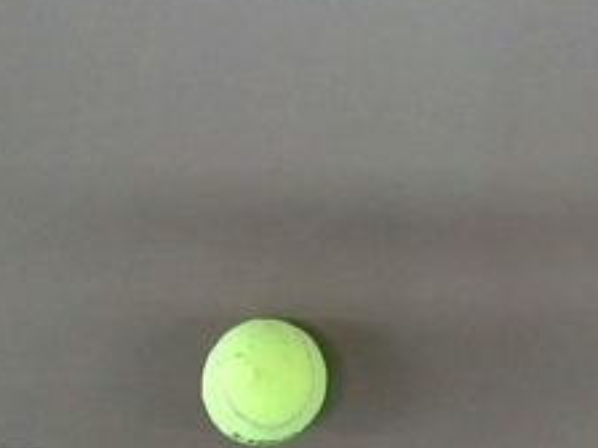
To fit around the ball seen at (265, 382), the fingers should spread 7 centimetres.
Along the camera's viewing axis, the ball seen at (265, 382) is 53 centimetres out.
